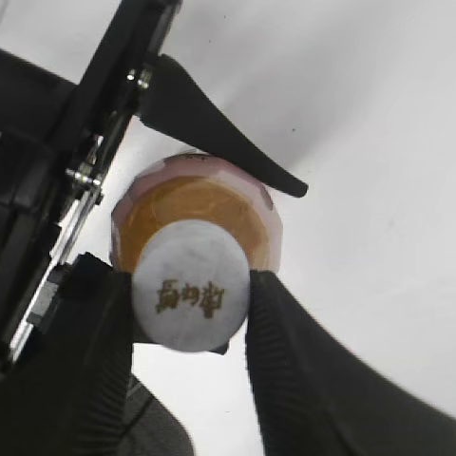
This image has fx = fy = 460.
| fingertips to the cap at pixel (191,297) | 0.01m. |
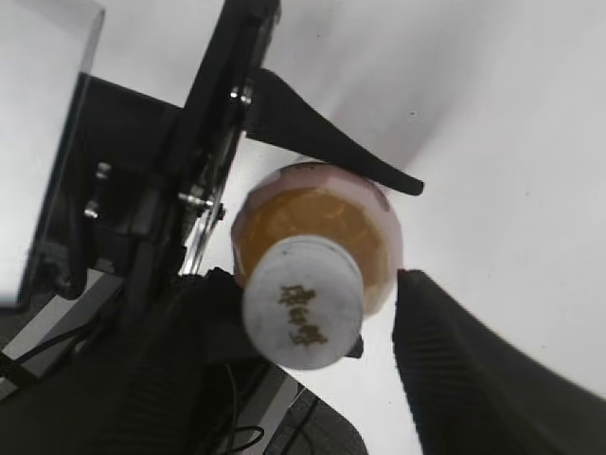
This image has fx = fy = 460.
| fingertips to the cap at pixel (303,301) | 0.01m. |
